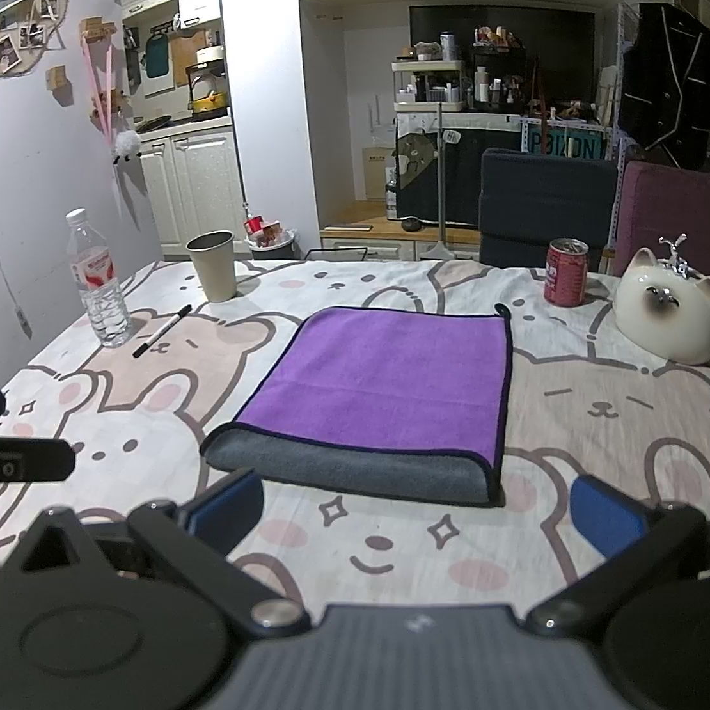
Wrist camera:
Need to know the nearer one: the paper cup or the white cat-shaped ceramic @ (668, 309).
The white cat-shaped ceramic is the nearer one.
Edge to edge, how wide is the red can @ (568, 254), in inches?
About 2.3 inches, judging by the image.
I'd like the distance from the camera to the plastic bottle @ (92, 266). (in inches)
22.2 inches from the camera.
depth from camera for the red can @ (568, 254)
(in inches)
The depth is 25.5 inches.
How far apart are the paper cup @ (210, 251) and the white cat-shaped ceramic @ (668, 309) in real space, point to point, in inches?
About 26.4 inches apart.
